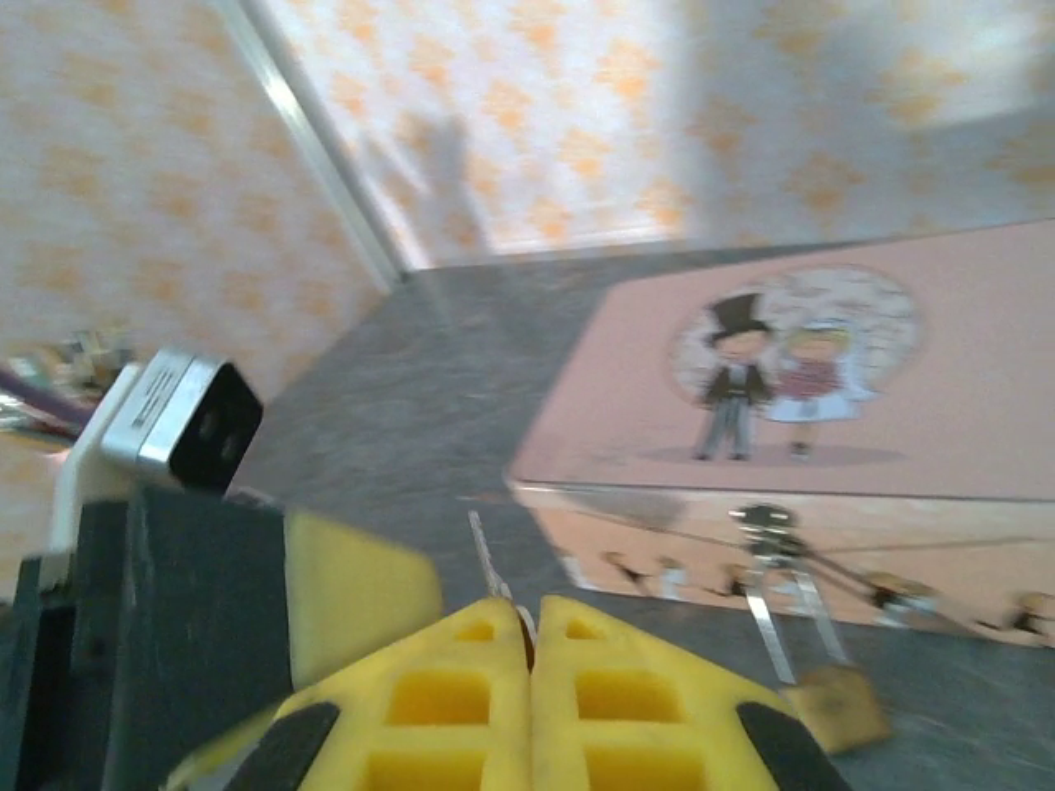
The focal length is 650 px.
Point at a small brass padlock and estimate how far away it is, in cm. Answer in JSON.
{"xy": [833, 699], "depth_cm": 23.9}
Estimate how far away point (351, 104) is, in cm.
75.7
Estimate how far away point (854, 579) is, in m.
0.26
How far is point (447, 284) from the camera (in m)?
0.77
